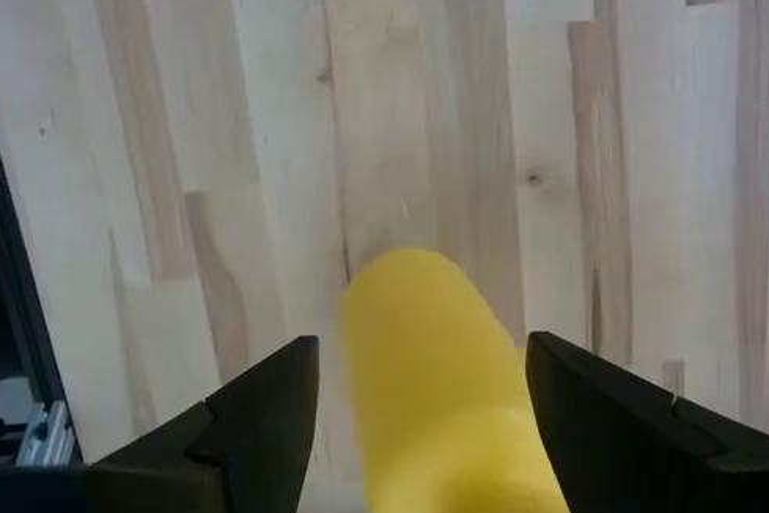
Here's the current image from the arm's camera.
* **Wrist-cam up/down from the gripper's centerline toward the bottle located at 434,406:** Down.
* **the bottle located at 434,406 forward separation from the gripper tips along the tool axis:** 3.7 cm.
